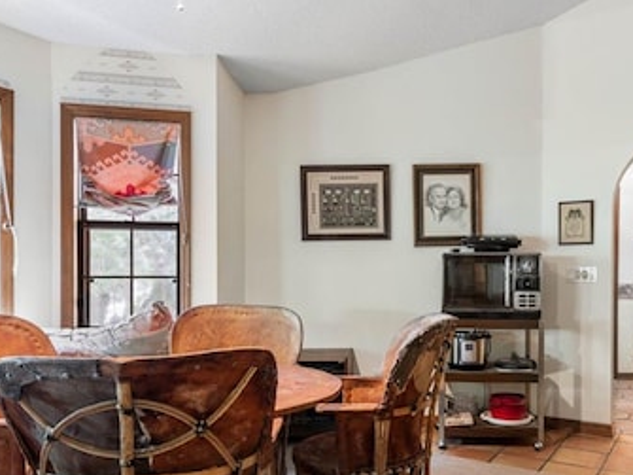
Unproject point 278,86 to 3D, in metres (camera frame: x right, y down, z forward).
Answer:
(-0.25, -1.13, 4.23)

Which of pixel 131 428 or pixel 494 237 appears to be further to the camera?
pixel 494 237

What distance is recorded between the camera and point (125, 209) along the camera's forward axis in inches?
141

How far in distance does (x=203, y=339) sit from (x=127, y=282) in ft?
3.85

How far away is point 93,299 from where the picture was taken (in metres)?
3.54

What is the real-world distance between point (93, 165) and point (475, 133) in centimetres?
258

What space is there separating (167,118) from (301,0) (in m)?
1.13

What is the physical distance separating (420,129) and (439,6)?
0.91 metres

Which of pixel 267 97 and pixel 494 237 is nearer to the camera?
pixel 494 237

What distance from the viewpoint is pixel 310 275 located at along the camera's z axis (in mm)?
4148

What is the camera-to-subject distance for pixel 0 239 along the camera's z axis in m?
3.32

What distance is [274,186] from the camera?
4255mm

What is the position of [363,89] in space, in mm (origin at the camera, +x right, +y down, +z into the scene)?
(385, -1108, 4146)

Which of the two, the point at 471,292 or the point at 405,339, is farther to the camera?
the point at 471,292

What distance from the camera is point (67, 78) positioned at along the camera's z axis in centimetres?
356

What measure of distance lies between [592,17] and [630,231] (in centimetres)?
303

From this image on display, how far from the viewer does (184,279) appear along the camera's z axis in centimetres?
358

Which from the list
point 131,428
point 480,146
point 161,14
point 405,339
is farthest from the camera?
point 480,146

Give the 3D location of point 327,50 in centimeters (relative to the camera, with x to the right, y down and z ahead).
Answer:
(10, -124, 370)

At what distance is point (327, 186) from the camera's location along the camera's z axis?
4151 mm

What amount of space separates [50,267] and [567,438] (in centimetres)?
349

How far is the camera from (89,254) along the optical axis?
11.7 ft

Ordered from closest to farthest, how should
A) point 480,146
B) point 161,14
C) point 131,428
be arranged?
point 131,428
point 161,14
point 480,146
